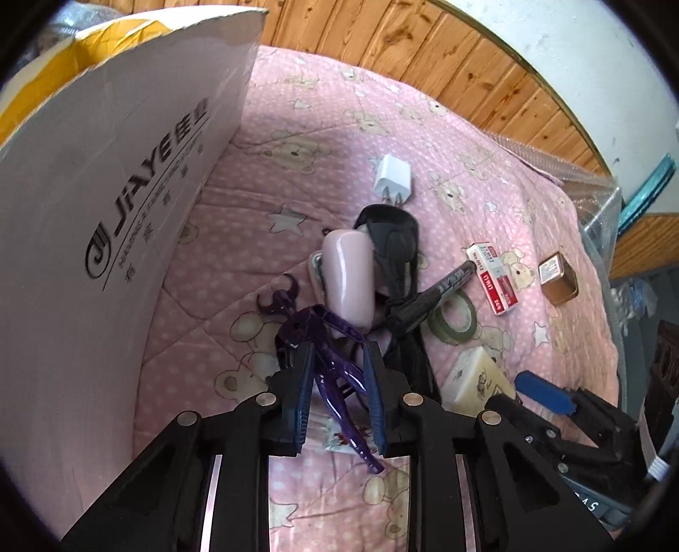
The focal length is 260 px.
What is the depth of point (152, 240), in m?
0.104
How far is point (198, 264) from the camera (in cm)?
14.4
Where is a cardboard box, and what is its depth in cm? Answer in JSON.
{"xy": [114, 237], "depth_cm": 6.9}
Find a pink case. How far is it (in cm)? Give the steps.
Position in the image: (348, 276)
Opposite edges: (346, 228), (349, 323)
Size in the image = sqrt((349 - 346)^2 + (323 - 228)^2) = 95 px
Actual size: about 5.0 cm
Distance from the camera = focal length * actual size / size in the image = 260 * 5.0 / 95 = 13.7 cm
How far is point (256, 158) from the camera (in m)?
0.196
